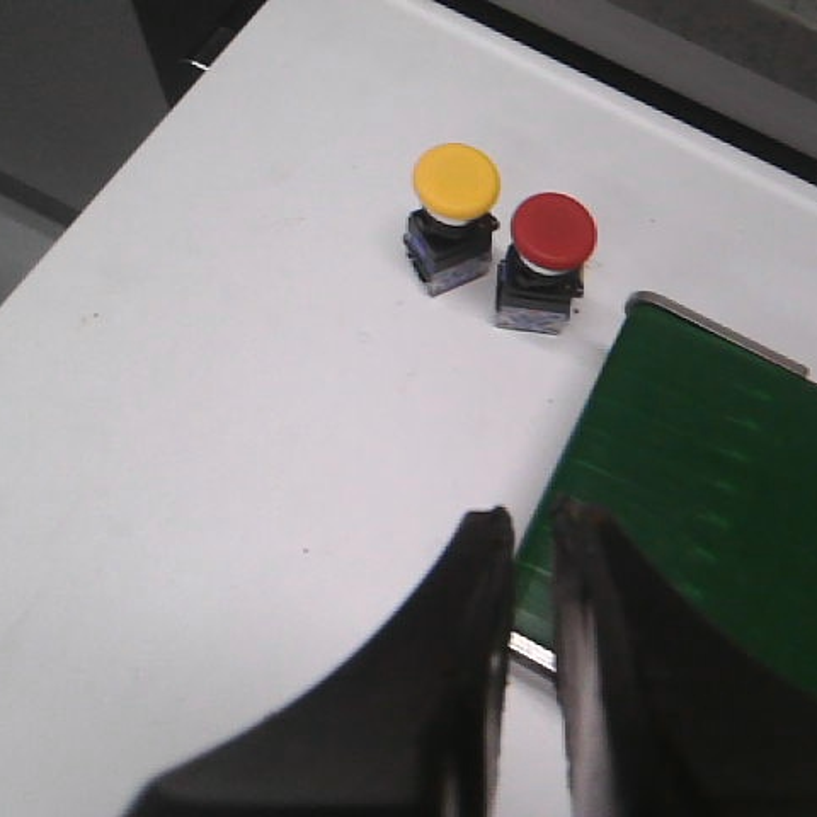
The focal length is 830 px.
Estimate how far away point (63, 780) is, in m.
0.32
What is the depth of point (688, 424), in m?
0.34
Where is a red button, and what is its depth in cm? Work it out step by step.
Location: (554, 230)
Edge pixels: (513, 231), (594, 231)
Apparent size = 594 - 513 = 81 px
True size ≈ 3.6 cm
Distance = focal length · true size / apparent size = 830 · 3.6 / 81 = 36.9 cm
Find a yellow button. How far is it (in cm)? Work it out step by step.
Location: (455, 179)
Edge pixels: (414, 182), (499, 182)
Apparent size = 499 - 414 = 85 px
True size ≈ 3.7 cm
Distance = focal length · true size / apparent size = 830 · 3.7 / 85 = 36.1 cm
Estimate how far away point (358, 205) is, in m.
0.43
